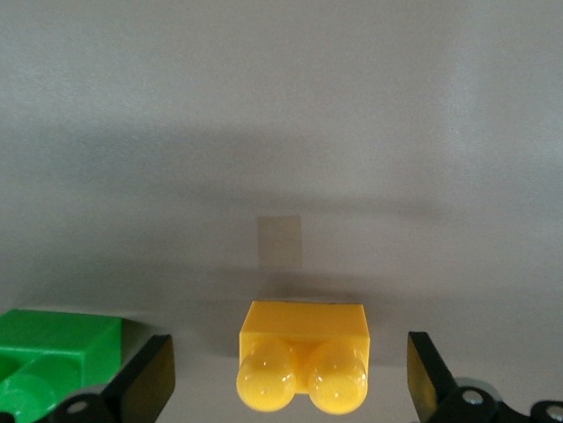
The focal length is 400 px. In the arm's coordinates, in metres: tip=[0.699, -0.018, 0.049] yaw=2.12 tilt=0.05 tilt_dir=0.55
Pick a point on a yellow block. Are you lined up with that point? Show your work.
Yellow block: pixel (299, 347)
Where the gripper would land: (299, 286)
Gap right in the image ≈ 0.001 m
Gap up in the image ≈ -0.017 m
Image right, in the arm's axes = (cos(yaw), sin(yaw)) = (cos(2.12), sin(2.12)) = (-0.522, 0.853)
Image up, in the arm's axes = (-sin(yaw), cos(yaw)) = (-0.853, -0.522)
Move = gap right × image right + gap up × image up = 0.001 × (-0.522, 0.853) + (-0.017) × (-0.853, -0.522) = (0.014, 0.010) m
New position = tip + move = (0.699, -0.018) + (0.014, 0.010) = (0.713, -0.008) m
Distance to move = √(0.014² + 0.010²) = 0.017 m
Lined up (within 0.02 m)? 0.017 < 0.02, so yes
